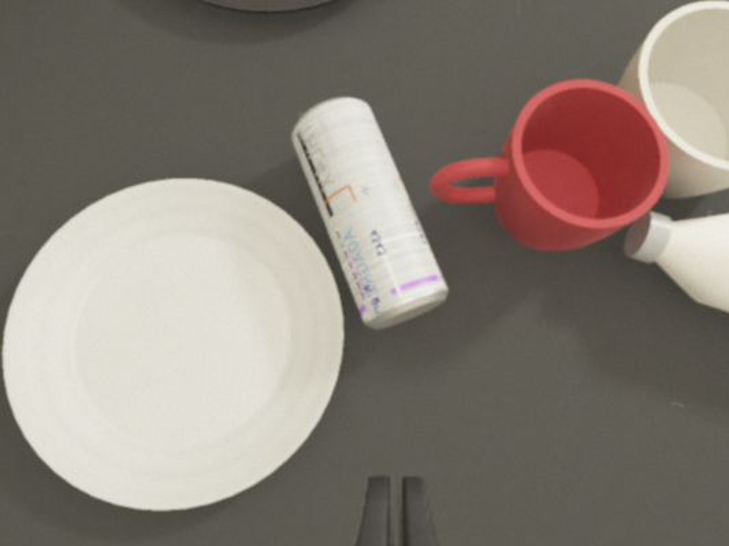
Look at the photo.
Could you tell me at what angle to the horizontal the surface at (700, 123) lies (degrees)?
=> 0°
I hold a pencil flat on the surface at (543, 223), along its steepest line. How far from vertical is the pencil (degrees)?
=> 1°
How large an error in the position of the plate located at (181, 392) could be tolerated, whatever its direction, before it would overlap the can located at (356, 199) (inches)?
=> 0.3 in
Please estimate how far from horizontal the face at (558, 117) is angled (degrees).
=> 86°
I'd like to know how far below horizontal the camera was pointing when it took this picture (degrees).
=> 76°
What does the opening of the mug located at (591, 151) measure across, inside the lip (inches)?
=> 3.1 in
